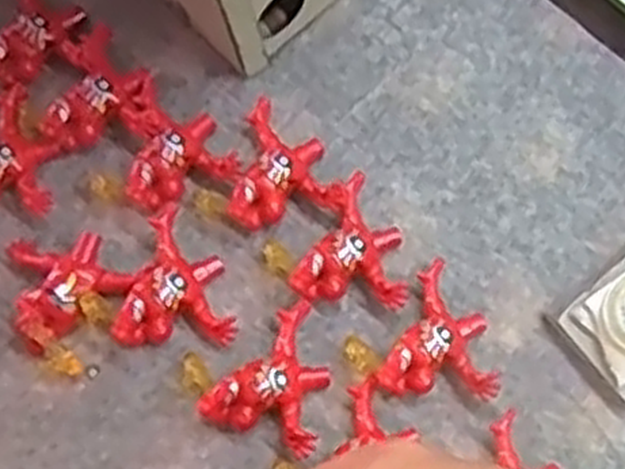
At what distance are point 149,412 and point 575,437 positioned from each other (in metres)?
0.144

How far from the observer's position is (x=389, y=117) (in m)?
0.360

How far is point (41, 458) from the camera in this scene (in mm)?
332

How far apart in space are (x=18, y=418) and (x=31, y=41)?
0.134 metres

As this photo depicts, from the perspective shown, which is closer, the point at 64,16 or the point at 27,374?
the point at 27,374

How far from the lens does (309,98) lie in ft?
1.201

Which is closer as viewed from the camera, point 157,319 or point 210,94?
point 157,319

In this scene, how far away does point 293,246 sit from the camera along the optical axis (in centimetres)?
35.0

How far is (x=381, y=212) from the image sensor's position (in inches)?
13.77

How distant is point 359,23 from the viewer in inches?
14.67

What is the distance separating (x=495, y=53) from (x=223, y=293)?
0.442 ft

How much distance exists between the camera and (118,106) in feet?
1.179

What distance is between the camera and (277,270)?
1.113 ft

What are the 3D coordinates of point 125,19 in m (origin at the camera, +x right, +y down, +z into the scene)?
(-0.069, -0.080, 0.382)

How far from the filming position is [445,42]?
367mm

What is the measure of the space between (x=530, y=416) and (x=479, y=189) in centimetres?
8.4

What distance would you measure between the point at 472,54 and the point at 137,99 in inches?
4.83

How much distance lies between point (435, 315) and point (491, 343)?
0.023 m

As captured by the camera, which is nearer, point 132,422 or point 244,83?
point 132,422

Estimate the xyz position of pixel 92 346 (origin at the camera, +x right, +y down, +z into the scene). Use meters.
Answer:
(-0.073, 0.038, 0.340)

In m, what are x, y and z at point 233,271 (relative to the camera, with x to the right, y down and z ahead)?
(-0.027, 0.013, 0.348)
